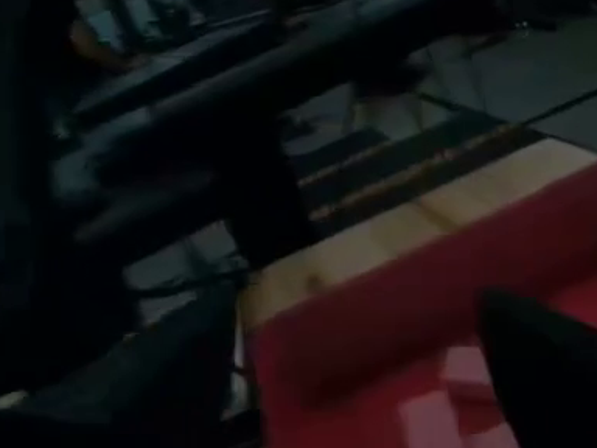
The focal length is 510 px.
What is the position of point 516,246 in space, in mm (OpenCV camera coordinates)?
(121, 12, 275)

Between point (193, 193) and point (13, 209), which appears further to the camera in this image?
point (193, 193)

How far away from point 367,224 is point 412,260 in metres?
0.181

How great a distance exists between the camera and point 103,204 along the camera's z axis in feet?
1.847

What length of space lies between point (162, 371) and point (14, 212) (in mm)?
216

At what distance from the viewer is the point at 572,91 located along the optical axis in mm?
2633

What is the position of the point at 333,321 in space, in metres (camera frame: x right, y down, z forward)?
(0.019, 0.051, 0.268)

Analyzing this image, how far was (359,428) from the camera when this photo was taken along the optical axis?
10.01 inches

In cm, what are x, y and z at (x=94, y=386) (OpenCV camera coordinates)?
(-2.6, 2.0, 6.4)

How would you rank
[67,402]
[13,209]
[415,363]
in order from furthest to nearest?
[415,363] → [13,209] → [67,402]

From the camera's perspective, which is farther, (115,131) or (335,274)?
(115,131)

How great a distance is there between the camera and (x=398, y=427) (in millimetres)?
245

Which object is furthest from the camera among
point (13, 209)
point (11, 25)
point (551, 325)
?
point (11, 25)

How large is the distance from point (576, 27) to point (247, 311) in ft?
13.067

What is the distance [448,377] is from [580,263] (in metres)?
0.107

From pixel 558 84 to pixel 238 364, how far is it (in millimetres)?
3003

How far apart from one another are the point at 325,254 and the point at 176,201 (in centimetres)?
18.6

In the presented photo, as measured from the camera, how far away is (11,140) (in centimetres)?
28.6

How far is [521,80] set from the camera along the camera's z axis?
10.020ft

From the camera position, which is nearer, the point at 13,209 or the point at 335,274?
the point at 13,209

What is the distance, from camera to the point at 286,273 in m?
0.428

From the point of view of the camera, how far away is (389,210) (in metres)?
0.454

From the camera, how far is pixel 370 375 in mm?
275
